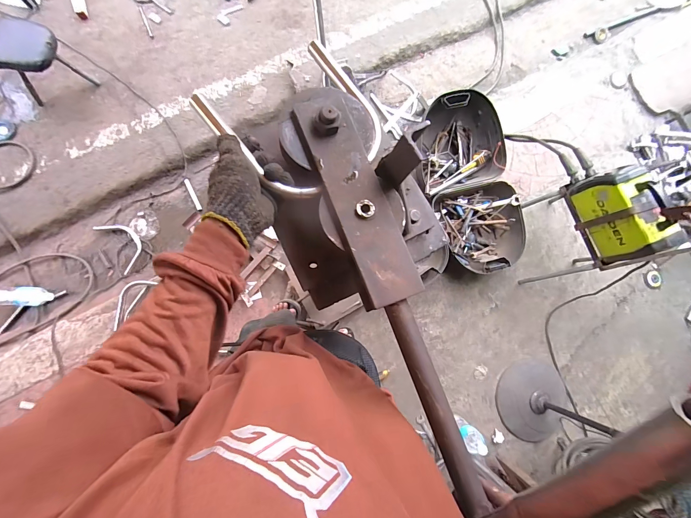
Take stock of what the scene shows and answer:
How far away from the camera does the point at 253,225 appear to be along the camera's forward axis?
0.35 m

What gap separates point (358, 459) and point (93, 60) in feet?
6.60

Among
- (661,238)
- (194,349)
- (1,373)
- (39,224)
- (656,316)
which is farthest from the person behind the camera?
(656,316)

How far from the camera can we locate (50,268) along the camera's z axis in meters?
1.38

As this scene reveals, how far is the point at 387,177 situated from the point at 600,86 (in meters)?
1.95

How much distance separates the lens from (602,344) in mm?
1474

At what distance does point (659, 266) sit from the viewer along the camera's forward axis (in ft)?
5.05

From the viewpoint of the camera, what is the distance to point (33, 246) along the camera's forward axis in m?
1.37

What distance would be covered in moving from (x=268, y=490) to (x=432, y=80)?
2.00 m

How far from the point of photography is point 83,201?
1.39 meters

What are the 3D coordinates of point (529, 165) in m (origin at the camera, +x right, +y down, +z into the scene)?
(0.921, -0.470, 1.517)

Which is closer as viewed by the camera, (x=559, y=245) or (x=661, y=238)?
(x=661, y=238)

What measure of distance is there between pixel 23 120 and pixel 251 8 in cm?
119.8

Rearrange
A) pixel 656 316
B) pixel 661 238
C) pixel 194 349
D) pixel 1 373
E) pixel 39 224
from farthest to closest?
1. pixel 656 316
2. pixel 39 224
3. pixel 1 373
4. pixel 661 238
5. pixel 194 349

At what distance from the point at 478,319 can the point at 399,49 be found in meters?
1.50

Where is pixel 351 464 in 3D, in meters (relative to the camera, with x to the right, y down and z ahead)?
(0.004, 0.135, 0.199)

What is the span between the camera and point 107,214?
141.8 cm

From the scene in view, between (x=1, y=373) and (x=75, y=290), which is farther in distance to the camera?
(x=75, y=290)

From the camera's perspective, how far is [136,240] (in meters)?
1.41

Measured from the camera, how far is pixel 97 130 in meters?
1.41

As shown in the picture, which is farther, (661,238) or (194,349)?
(661,238)

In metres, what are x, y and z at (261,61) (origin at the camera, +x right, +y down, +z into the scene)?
(-0.424, -1.003, 1.534)

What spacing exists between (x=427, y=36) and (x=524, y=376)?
1.86 metres
